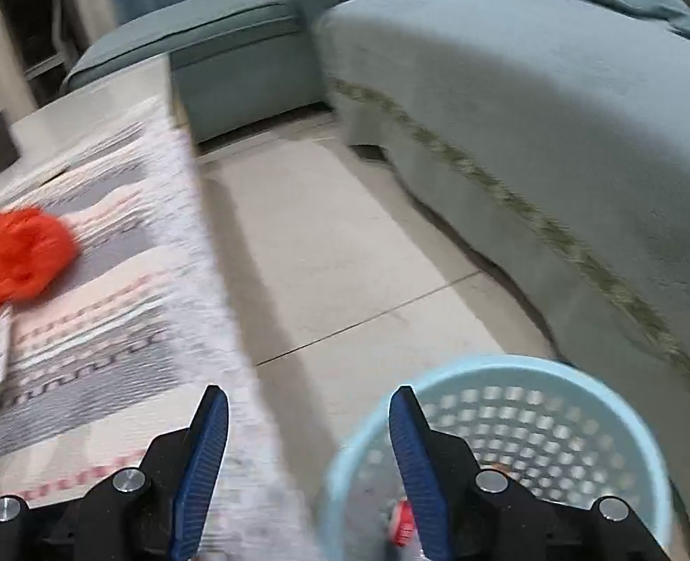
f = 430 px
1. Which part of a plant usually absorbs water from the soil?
The roots
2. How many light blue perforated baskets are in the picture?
There is one light blue perforated basket.
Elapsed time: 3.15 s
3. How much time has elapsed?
The elapsed time is 3.15 s.
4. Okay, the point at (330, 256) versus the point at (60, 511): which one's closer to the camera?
The point at (60, 511).
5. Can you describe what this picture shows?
A black gripper with blue-lined fingers is above a light blue perforated basket on a tiled floor, between a table with a striped cloth and a sofa with a grey-green cover.
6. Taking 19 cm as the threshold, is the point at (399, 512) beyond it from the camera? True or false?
True.
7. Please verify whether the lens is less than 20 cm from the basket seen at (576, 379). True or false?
False.
